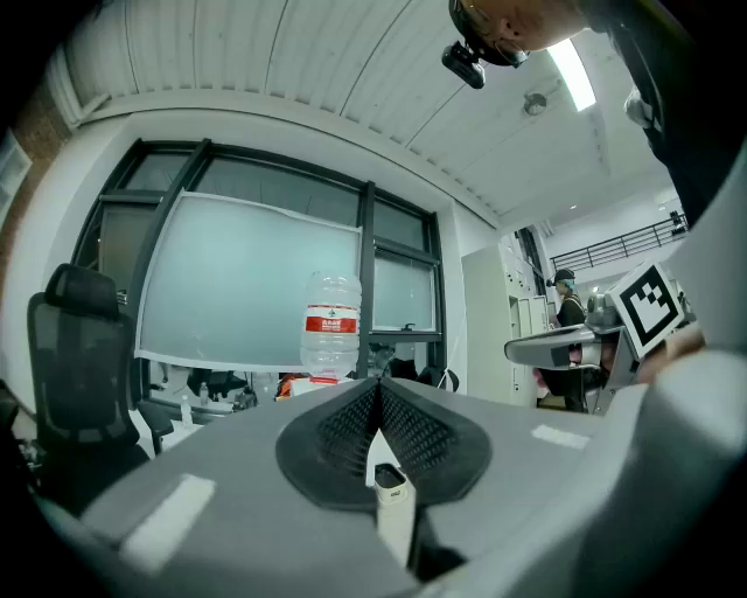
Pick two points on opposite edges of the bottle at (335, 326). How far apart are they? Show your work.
Physical span ≈ 20.2 cm
Edges: (304, 325), (358, 328)
Span in pixels = sqrt((358 - 304)^2 + (328 - 325)^2) = 54 px
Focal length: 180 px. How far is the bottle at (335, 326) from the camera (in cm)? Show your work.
Depth = focal length * physical span / span in pixels = 180 * 20.2 / 54 = 67.3 cm
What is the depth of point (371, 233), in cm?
145.9
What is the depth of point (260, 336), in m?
1.016
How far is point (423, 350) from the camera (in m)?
1.778
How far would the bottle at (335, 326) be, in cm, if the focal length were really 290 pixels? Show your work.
Depth = focal length * physical span / span in pixels = 290 * 20.2 / 54 = 108.5 cm
